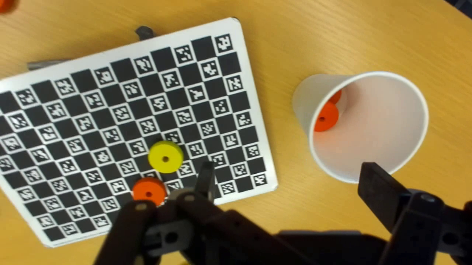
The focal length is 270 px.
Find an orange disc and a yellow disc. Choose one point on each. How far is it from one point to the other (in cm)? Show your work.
Orange disc: at (328, 116), depth: about 28.9 cm
Yellow disc: at (166, 154), depth: about 28.8 cm
Gap in the image plane: about 17.8 cm
Depth gap = 28.9 - 28.8 = 0.1 cm
Total distance = sqrt(gap in the image plane^2 + depth gap^2) = sqrt(17.8^2 + 0.1^2) = 17.8 cm
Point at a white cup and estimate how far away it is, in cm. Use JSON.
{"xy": [377, 133], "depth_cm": 24.2}
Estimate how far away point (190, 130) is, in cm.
29.0
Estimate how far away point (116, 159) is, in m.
0.297
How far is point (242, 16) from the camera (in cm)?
26.9
